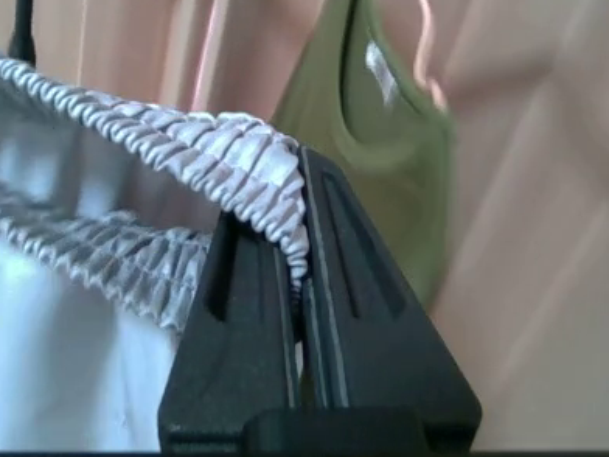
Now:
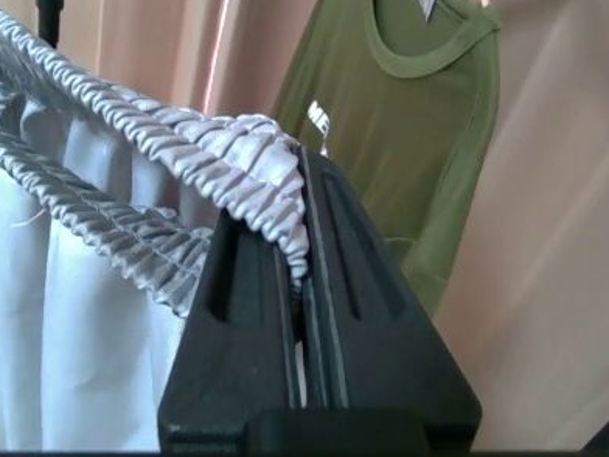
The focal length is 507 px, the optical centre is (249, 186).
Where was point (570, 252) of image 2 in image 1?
[557, 331]
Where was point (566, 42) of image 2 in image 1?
[541, 120]
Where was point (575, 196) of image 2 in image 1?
[559, 274]
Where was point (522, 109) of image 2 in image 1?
[501, 185]
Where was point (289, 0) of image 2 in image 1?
[264, 72]
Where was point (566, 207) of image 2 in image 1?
[550, 285]
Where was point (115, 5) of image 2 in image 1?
[90, 73]
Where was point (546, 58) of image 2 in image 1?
[522, 135]
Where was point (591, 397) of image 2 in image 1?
out of view
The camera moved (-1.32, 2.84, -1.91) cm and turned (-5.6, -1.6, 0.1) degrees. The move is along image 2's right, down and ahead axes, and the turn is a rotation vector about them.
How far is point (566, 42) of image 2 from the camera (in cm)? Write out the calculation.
Same point in image 1: (541, 120)
Lens distortion: small
With the camera's turn undone = (541, 120) rotated by (5.6, 1.6, -0.1) degrees = (566, 67)
Disparity in y = 67 - 42 = 25 px
Pixels from centre = 67 - 186 = -119 px
Depth = (focal length × move down - pixels from centre × move ahead) / disparity = (507 × 2.84 - (-119) × (-1.91)) / 25 = (1439.88 - 227.29) / 25 = 1212.59 / 25 = 48.5 cm
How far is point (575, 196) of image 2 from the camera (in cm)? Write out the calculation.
Same point in image 1: (559, 274)
Lens distortion: small
With the camera's turn undone = (559, 274) rotated by (5.6, 1.6, -0.1) degrees = (575, 224)
Disparity in y = 224 - 196 = 28 px
Pixels from centre = 224 - 186 = 38 px
Depth = (focal length × move down - pixels from centre × move ahead) / disparity = (507 × 2.84 - 38 × (-1.91)) / 28 = (1439.88 - (-72.58)) / 28 = 1512.46 / 28 = 54.0 cm
